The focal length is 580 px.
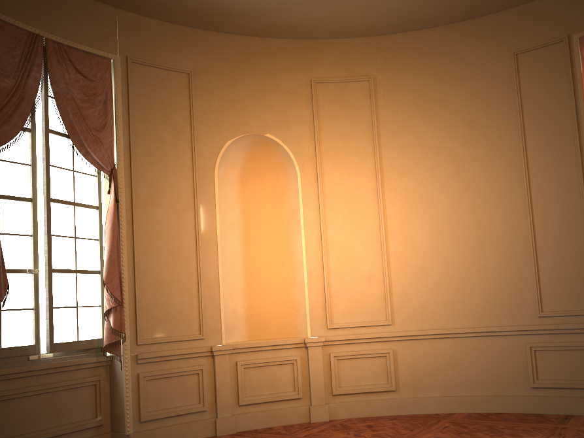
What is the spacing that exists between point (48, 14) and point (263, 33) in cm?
222

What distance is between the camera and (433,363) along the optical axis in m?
6.12

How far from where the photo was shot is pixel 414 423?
220 inches

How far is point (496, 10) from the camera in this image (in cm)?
628

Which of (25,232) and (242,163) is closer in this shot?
(25,232)

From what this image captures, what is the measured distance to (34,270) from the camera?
503 cm

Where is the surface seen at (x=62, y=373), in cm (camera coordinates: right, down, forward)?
(-202, 137, 515)

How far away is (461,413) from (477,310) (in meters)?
1.09

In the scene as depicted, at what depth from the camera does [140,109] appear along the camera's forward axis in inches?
232

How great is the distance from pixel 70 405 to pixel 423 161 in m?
4.32

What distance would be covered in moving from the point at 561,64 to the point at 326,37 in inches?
100

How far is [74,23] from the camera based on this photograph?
5.55 m

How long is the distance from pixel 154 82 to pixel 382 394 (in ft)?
13.3

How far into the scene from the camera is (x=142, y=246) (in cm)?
566

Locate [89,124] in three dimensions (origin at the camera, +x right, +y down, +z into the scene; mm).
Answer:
(-1867, -870, 5523)

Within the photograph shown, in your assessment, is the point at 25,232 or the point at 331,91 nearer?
the point at 25,232

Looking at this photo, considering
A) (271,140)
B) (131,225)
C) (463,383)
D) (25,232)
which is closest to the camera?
(25,232)

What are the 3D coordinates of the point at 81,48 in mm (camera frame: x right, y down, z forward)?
(-1941, -1568, 5555)

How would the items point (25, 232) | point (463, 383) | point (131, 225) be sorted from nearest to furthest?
1. point (25, 232)
2. point (131, 225)
3. point (463, 383)

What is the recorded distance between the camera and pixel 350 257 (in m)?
6.39

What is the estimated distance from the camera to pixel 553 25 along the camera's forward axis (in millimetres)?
5959

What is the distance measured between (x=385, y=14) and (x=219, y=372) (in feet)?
13.6

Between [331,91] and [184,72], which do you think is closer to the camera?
[184,72]
